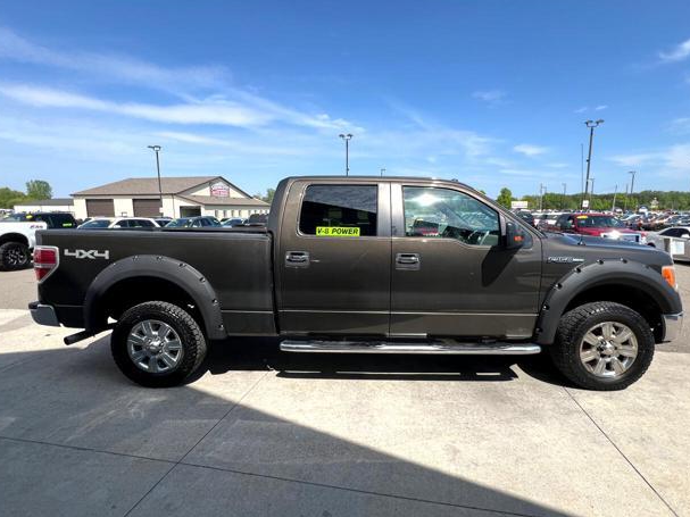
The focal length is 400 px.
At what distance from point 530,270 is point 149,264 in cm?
346

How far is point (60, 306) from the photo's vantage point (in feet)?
12.5

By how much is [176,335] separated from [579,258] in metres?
3.78

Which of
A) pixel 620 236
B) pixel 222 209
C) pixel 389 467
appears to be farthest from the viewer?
pixel 222 209

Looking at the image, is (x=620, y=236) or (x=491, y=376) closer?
(x=491, y=376)

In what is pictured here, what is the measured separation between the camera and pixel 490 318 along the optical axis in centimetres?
366

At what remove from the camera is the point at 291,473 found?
8.52ft

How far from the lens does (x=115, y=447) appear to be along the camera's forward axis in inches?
114

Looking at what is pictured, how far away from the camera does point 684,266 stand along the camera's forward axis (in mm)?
13355

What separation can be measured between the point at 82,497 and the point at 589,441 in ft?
11.4

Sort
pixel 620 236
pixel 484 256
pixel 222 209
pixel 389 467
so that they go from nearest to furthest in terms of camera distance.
pixel 389 467
pixel 484 256
pixel 620 236
pixel 222 209

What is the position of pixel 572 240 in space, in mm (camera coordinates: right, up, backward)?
(2197, 175, -3812)

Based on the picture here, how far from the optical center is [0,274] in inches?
436

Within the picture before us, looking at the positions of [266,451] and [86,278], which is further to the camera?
[86,278]

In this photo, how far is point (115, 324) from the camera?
12.6 feet

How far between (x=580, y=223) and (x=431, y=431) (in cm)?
1525

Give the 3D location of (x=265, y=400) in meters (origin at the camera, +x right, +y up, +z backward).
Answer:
(-0.72, -1.28, -3.58)

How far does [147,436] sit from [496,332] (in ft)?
10.1

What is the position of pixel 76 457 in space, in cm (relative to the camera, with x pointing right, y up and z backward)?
(-187, -139, -277)

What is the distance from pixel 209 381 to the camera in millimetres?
4014

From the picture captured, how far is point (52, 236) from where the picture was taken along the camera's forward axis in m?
3.77

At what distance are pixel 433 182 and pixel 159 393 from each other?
10.7 feet

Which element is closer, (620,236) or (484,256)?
(484,256)
